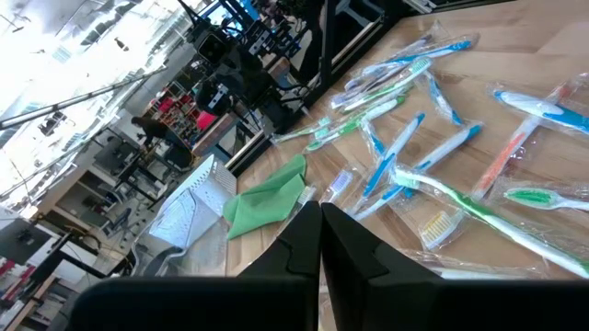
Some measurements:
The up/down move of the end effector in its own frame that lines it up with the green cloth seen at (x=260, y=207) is 17.3 centimetres down.
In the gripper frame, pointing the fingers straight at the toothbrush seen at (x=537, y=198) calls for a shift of 16.1 centimetres to the right and 3.7 centimetres down.
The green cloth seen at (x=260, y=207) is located 39.1 centimetres from the end effector's fingertips.
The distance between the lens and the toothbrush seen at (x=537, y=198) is 21.0 centimetres.
